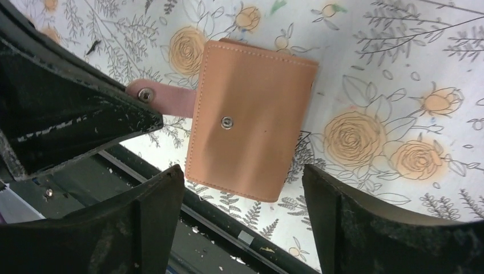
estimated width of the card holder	0.08 meters
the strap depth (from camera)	0.17 meters
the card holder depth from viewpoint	0.16 meters
